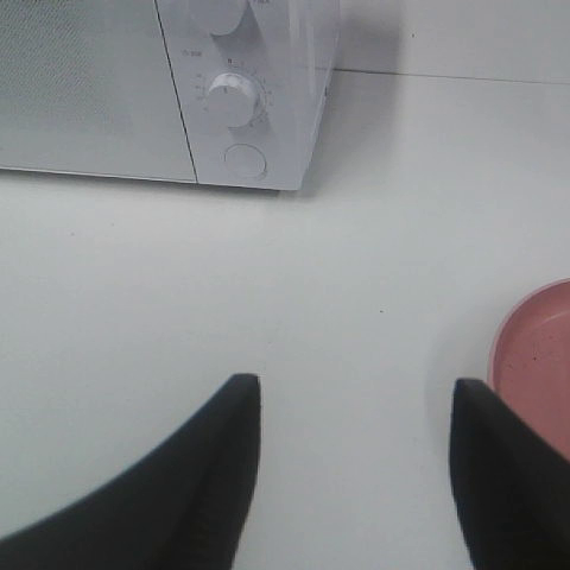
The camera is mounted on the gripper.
Prompt: Quick check: width of the round button located at (246, 160) in m? Reply in plain English.
Response: I'd estimate 0.033 m.

